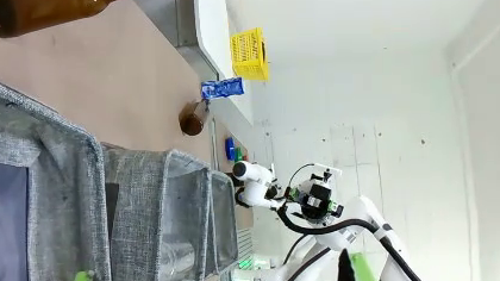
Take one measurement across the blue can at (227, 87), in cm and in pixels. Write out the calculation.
True size: about 12.3 cm
Edges: (202, 92), (244, 85)
Size in the image = sqrt((244 - 202)^2 + (92 - 85)^2) = 43 px
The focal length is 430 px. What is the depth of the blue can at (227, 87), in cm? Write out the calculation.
Depth = focal length * true size / size in the image = 430 * 12.3 / 43 = 123.0 cm
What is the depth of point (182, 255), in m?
0.74
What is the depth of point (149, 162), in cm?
50.0
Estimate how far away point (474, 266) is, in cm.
312.5
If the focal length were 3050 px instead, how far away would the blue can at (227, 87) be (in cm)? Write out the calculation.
Depth = focal length * true size / size in the image = 3050 * 12.3 / 43 = 872.4 cm
